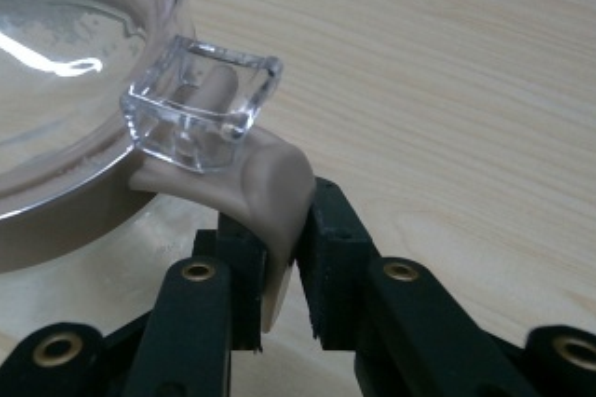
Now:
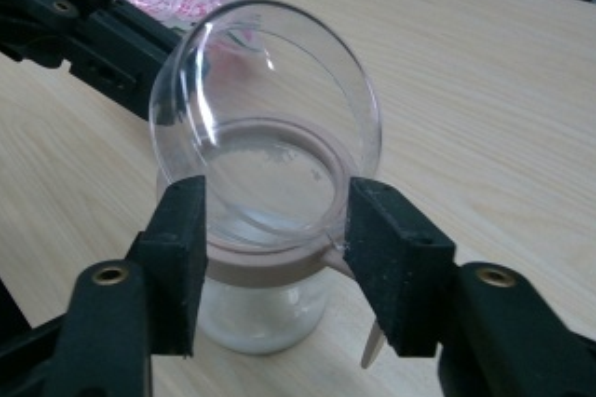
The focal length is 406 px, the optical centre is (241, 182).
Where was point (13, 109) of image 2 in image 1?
out of view
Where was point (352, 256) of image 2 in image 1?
on the gripper
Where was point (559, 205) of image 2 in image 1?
[311, 136]
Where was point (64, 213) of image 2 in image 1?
out of view
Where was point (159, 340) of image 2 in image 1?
on the gripper
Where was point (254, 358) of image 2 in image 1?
out of view
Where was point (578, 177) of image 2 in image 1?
[336, 91]
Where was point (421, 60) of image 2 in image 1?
out of view
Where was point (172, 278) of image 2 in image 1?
on the gripper
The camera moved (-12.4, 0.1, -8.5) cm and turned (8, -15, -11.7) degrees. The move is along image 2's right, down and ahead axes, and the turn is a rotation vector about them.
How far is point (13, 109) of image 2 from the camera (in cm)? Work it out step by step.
Match in image 1: out of view, so can't triangulate
Estimated depth ≈ 34.0 cm
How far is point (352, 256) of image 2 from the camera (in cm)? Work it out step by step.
Match in image 1: it moves with the camera, so can't triangulate
Estimated depth ≈ 9.6 cm
